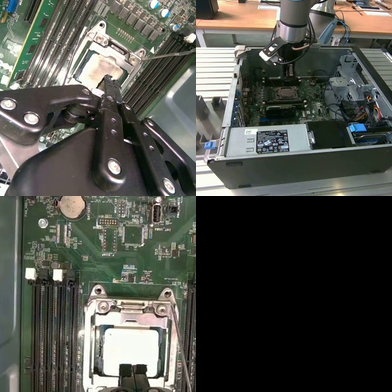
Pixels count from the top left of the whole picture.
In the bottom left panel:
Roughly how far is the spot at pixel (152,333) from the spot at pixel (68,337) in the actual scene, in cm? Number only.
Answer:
6.8
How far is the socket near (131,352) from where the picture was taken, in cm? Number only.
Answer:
20.0
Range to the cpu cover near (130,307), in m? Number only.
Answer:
0.198
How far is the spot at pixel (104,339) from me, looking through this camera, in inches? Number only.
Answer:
7.9
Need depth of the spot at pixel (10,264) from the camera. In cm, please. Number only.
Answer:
19.5
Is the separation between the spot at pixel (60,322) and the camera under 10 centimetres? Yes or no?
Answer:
no
